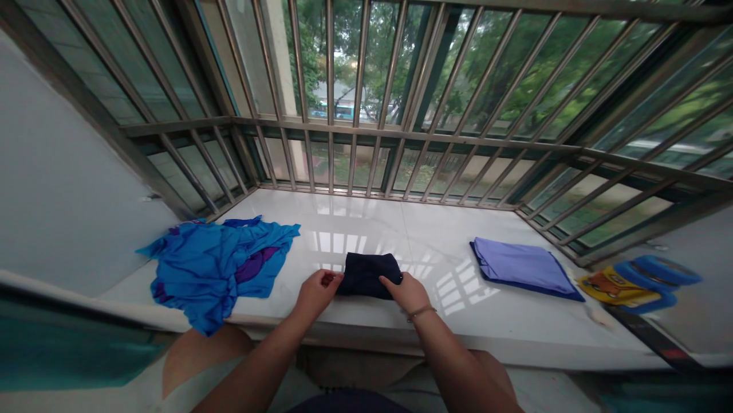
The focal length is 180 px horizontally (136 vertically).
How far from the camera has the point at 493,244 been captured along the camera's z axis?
67.5 cm

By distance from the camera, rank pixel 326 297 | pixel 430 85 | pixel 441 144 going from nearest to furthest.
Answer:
pixel 326 297 < pixel 430 85 < pixel 441 144

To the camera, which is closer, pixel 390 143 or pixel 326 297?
pixel 326 297

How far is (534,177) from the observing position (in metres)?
0.86

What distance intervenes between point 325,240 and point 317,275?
0.98m

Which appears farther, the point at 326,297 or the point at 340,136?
the point at 340,136

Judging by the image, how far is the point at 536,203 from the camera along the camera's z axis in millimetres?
973

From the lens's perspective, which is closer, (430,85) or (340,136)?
(430,85)

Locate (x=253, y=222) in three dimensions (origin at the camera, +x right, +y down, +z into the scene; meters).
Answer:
(-0.430, 0.115, 0.711)

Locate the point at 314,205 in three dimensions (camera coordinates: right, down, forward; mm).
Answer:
(-289, 40, 1096)

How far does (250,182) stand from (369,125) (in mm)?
716

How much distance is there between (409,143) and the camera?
75.6 centimetres

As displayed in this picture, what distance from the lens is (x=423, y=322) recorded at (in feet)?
1.15

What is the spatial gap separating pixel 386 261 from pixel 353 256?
10.5cm

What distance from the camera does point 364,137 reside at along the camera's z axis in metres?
0.77

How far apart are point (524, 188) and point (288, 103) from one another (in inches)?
88.11

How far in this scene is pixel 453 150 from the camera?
2.546 feet

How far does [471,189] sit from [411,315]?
31.52 inches

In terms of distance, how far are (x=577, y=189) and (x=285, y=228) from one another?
4.104ft

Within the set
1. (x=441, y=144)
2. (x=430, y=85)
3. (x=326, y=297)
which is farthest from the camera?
(x=441, y=144)

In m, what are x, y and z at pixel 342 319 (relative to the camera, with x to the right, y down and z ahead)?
(-0.045, 0.386, 0.436)

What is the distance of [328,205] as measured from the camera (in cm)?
107.2

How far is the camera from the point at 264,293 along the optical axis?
0.47 m
